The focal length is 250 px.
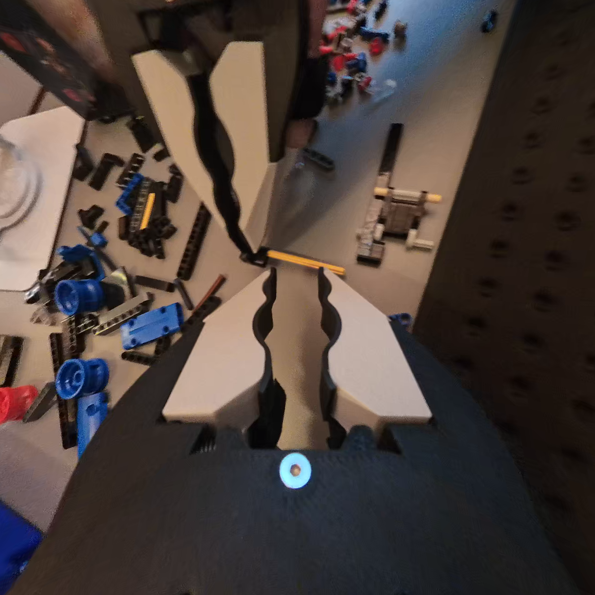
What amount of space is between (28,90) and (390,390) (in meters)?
0.567

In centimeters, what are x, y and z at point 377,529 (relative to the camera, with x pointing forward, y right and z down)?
(4.2, 1.3, 3.9)

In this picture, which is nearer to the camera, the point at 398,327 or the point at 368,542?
the point at 368,542

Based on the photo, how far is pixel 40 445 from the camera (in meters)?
0.220

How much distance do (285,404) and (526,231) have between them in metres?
0.170

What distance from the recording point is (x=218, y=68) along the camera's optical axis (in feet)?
0.330

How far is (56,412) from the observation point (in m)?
0.221

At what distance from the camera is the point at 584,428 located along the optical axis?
109 mm

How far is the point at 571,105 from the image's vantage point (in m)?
0.134

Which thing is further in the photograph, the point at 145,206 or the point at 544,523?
the point at 145,206

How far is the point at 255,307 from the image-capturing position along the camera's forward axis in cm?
10.1

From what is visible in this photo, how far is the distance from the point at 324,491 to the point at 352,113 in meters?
0.234

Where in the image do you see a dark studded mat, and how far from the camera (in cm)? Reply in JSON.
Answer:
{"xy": [515, 289], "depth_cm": 12.6}

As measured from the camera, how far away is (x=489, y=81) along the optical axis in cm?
16.9

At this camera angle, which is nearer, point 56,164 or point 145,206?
point 145,206

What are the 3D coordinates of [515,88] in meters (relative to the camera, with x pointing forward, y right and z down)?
(0.146, 0.128, -0.122)

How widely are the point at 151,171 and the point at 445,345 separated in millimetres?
289

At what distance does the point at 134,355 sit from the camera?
0.199m

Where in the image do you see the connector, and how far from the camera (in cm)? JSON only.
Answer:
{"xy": [257, 257], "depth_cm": 18.2}
